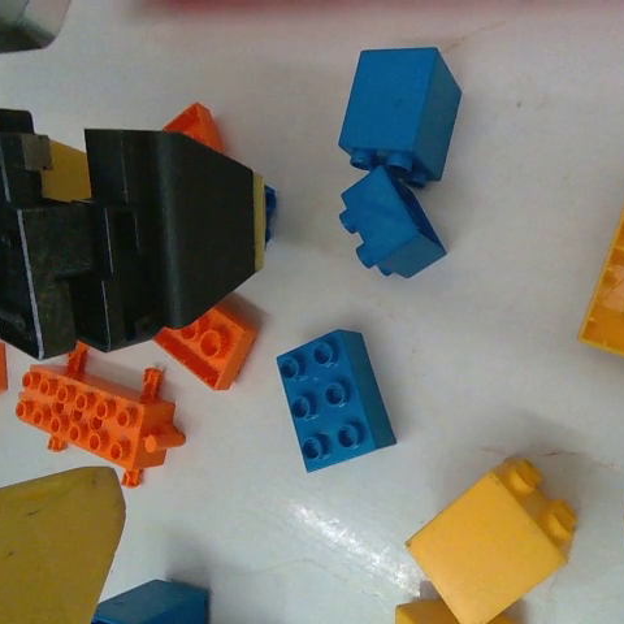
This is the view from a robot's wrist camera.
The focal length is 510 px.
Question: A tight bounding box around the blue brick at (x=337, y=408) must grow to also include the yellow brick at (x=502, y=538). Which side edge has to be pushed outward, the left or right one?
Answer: Right

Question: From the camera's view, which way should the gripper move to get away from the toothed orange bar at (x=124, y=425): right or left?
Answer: Right

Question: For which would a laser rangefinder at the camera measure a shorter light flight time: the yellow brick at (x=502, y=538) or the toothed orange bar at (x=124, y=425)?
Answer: The yellow brick

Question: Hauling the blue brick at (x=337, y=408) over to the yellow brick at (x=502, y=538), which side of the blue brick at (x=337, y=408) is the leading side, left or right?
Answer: Right

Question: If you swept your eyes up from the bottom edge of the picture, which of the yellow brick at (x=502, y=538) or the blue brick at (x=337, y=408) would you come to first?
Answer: The yellow brick

